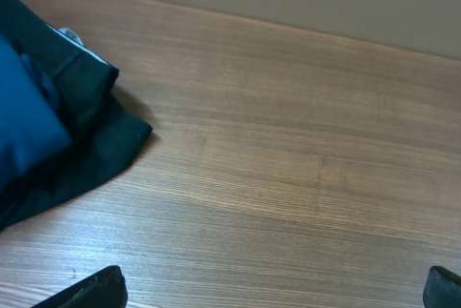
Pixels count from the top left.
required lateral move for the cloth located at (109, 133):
Left
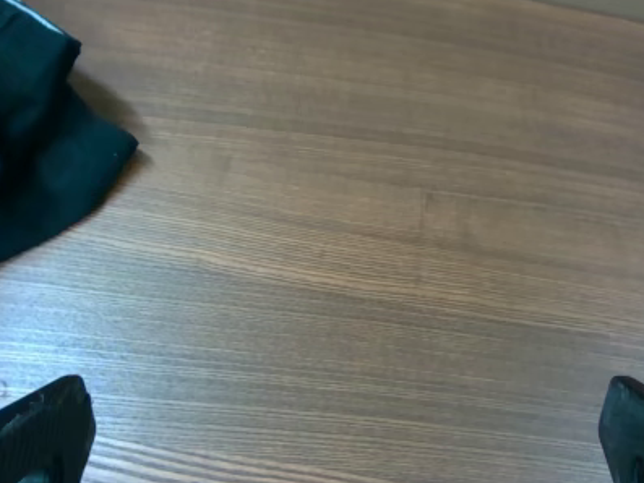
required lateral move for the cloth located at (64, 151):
Left
